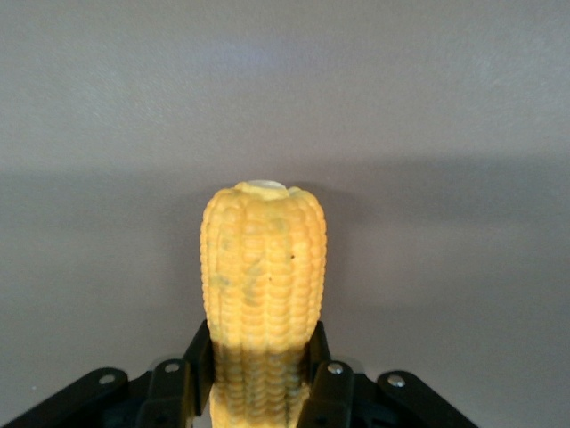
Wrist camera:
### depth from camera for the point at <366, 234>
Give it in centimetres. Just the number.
16.3

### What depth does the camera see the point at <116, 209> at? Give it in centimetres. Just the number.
16.6

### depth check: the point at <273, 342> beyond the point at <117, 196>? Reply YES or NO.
NO

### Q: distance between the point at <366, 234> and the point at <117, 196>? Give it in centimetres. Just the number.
12.0

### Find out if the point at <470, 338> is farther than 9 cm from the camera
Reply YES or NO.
YES

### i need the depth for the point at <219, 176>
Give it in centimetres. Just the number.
16.0

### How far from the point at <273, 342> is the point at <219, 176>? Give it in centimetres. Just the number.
7.7

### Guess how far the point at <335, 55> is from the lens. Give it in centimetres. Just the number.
14.5

